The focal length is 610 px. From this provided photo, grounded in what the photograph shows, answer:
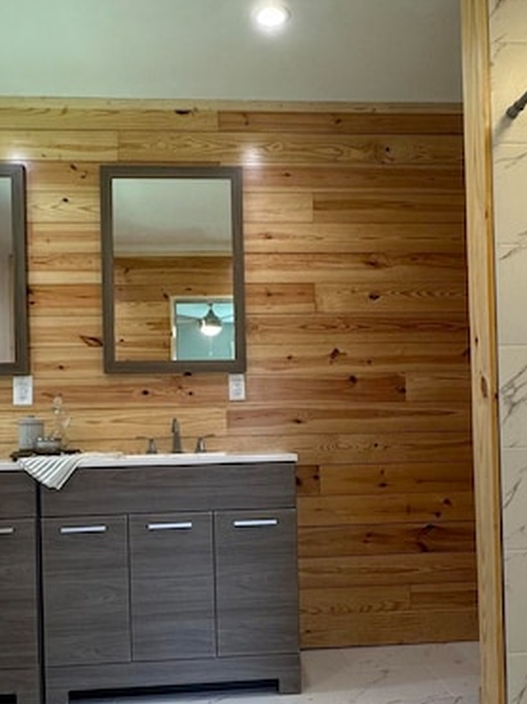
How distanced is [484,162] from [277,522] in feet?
4.71

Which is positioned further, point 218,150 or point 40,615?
point 218,150

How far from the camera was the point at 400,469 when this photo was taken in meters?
2.85

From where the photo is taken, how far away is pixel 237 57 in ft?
8.73

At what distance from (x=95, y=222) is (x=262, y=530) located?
1.60 meters

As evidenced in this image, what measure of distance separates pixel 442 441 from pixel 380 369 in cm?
46

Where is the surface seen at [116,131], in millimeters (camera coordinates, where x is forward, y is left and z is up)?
(2950, 672, 972)

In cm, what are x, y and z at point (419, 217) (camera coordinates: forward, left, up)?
(301, -75, 61)

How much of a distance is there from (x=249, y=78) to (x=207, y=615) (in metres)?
2.25

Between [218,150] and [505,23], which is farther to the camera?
[218,150]

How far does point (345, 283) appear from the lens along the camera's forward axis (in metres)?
2.94

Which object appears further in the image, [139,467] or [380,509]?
[380,509]

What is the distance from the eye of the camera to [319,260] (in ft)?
9.67

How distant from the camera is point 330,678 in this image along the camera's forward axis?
2.35 m

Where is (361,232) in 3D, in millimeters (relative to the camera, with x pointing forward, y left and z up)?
(2981, -464, 532)

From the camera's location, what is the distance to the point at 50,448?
258cm

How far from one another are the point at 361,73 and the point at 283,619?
230 centimetres

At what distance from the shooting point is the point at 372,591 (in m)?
2.74

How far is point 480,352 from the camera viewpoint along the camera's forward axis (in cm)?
197

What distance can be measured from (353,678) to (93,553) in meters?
1.16

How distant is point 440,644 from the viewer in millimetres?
2700
